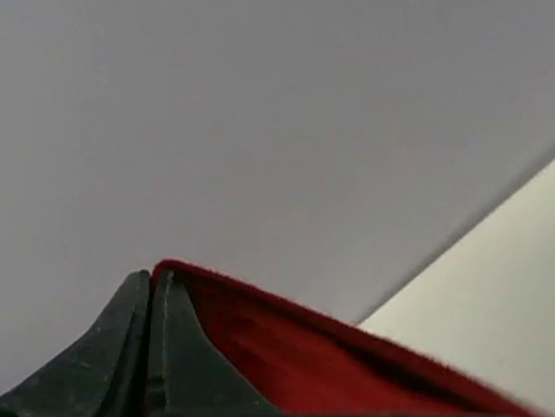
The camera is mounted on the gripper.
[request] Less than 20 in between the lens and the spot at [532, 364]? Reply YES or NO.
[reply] NO
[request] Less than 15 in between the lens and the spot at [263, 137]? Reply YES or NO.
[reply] NO
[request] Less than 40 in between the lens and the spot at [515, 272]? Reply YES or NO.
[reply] YES
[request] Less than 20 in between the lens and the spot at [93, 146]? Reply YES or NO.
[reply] NO
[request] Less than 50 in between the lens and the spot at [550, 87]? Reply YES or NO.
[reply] YES
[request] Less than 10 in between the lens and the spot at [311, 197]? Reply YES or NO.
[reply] NO
